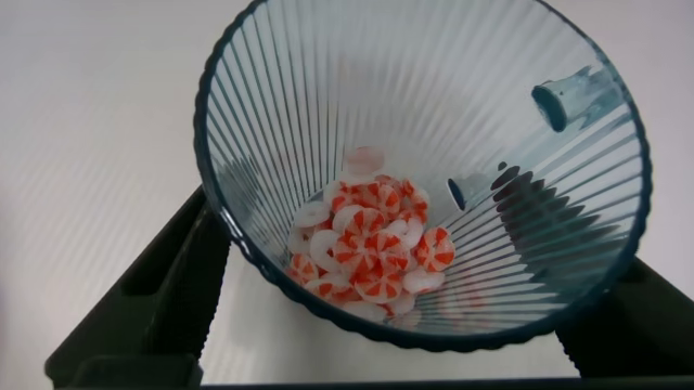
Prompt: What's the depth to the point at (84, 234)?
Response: 16.0 centimeters.

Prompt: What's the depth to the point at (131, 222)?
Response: 16.4 centimeters.

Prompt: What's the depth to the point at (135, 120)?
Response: 18.6 centimeters.

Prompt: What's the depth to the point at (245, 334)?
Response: 14.8 centimeters.

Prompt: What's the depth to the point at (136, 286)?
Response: 7.5 centimeters.

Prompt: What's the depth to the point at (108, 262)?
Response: 15.6 centimeters.

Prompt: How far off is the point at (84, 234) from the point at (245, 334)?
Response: 8.9 centimeters.

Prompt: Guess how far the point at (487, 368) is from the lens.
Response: 14.9 centimeters.

